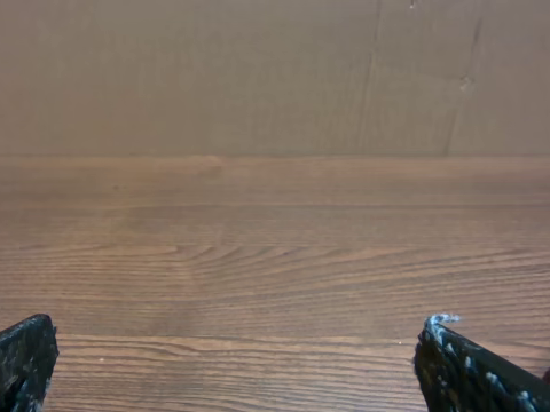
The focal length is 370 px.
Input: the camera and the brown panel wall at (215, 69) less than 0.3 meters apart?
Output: no
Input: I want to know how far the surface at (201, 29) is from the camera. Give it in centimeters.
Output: approx. 52.3 centimeters
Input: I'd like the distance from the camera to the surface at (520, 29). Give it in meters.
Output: approx. 0.550 meters
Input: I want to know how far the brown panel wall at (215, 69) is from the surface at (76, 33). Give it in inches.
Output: approx. 8.2 inches
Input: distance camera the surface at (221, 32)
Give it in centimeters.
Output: approx. 52.6 centimeters
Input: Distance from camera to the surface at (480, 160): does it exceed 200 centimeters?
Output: no
